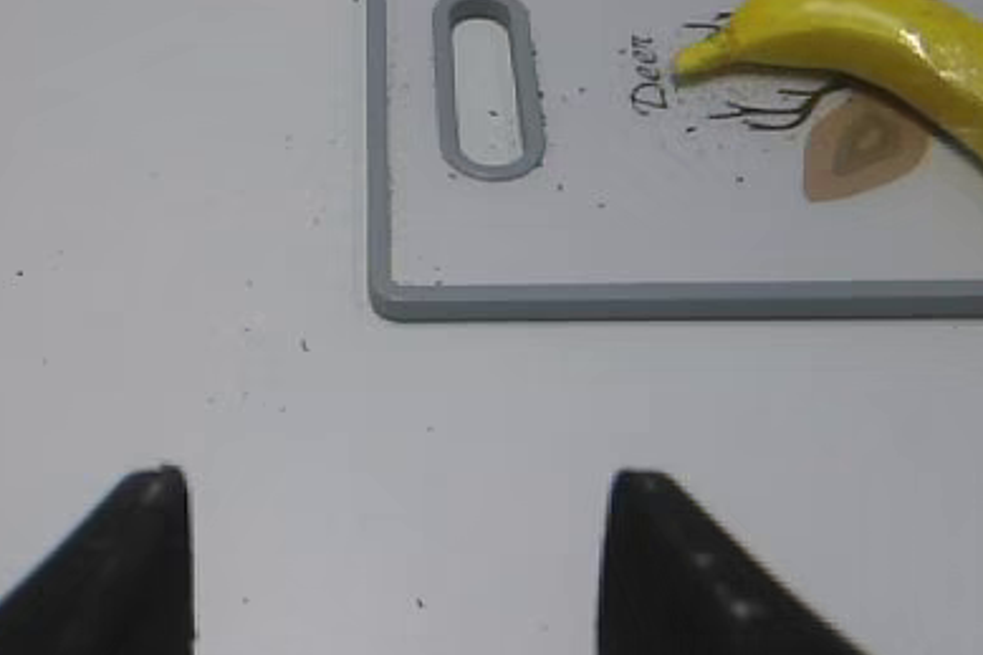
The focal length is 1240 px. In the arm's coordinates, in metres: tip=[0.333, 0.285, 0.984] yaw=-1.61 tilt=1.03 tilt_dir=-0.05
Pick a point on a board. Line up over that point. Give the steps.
Board: pixel (569, 223)
Going straight down, the gripper lands: below the picture
Gap right in the picture ≈ 0.073 m
Gap up in the picture ≈ 0.231 m
Picture right, in the arm's axes = (cos(yaw), sin(yaw)) = (cos(-1.61), sin(-1.61)) = (-0.039, -0.999)
Picture up, in the arm's axes = (-sin(yaw), cos(yaw)) = (0.999, -0.039)
Move = gap right · picture right + gap up · picture up = 0.073 · (-0.039, -0.999) + 0.231 · (0.999, -0.039) = (0.228, -0.082) m
New position = tip + move = (0.333, 0.285) + (0.228, -0.082) = (0.561, 0.203) m
Length of the move = √(0.228² + (-0.082)²) = 0.242 m
Lined up before moving (within 0.02 m)? 0.242 ≥ 0.02, so no
